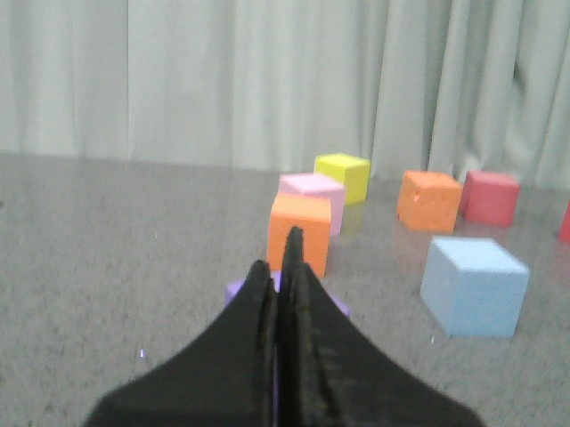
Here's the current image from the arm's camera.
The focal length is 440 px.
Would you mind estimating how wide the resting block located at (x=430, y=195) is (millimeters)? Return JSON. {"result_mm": 78}
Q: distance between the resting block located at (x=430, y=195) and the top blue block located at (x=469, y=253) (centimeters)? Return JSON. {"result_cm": 19.8}
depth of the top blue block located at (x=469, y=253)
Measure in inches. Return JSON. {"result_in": 14.6}
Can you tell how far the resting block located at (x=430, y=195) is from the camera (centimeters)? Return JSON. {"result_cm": 56.1}
